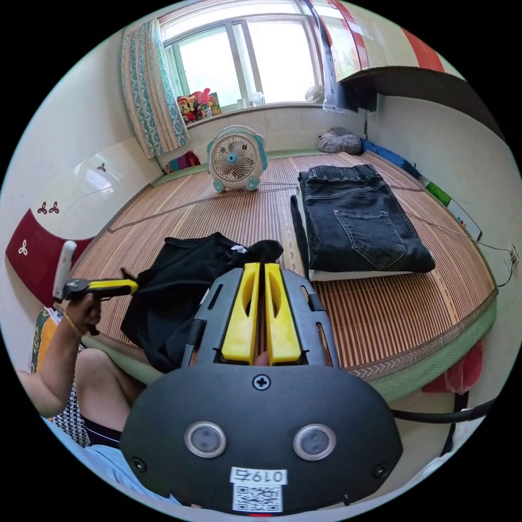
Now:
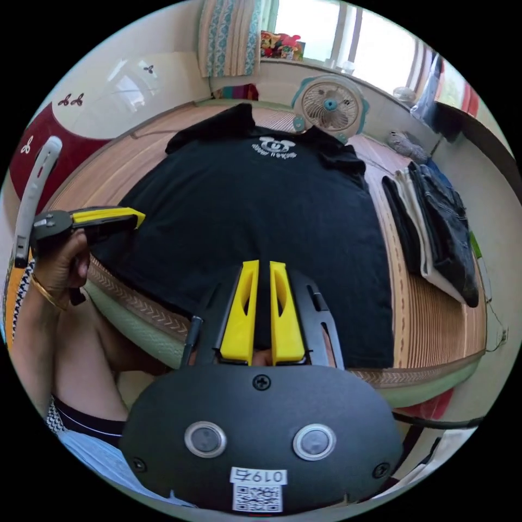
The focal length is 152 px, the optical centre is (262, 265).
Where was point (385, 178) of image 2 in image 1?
[292, 197]
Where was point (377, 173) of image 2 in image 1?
[288, 195]
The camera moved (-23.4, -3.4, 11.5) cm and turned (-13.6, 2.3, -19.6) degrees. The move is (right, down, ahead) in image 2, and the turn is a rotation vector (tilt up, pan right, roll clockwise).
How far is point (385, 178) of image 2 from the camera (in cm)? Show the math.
In image 1: (292, 197)
Lens distortion: too large to triangulate
Depth by eye ~ 38.5 cm
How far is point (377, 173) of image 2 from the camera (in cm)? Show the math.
In image 1: (288, 195)
Lens distortion: too large to triangulate
Depth by eye ~ 43.7 cm
